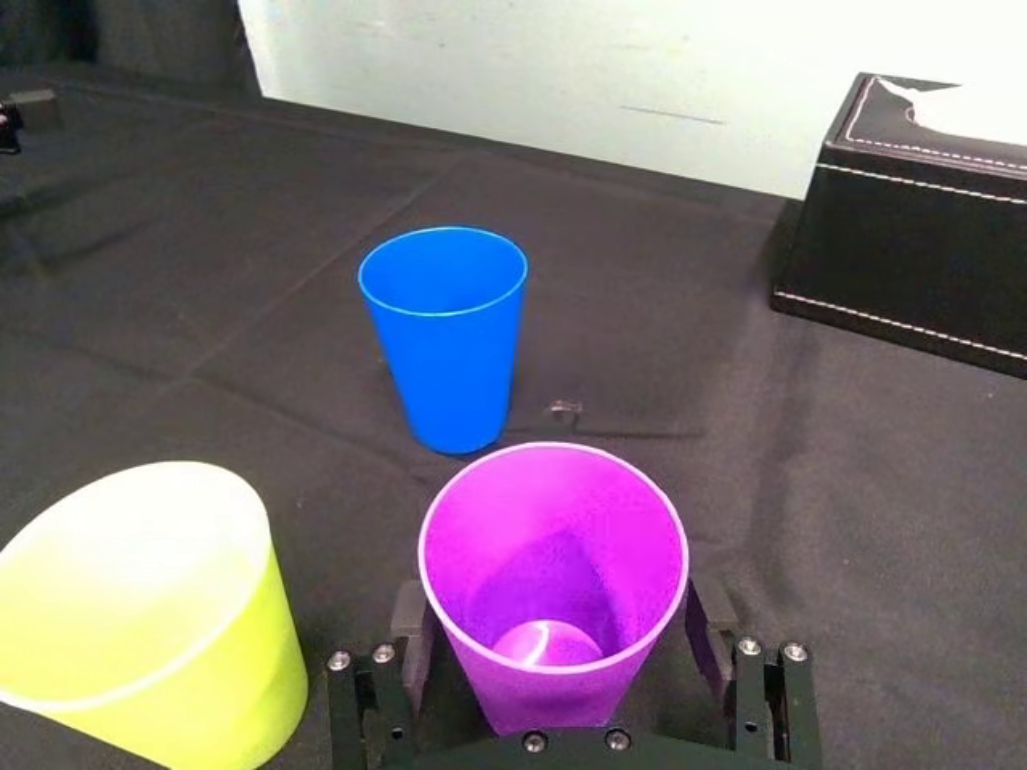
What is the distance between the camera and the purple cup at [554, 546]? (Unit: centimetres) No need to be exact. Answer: 18 centimetres.
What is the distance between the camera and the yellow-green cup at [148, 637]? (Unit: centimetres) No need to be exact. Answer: 19 centimetres.
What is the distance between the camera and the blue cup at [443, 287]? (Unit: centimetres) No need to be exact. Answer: 28 centimetres.
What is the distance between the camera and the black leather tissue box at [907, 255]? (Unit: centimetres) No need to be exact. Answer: 31 centimetres.
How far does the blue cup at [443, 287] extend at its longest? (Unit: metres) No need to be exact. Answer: 0.09 metres.
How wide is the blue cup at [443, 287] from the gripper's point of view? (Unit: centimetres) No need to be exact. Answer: 5 centimetres.
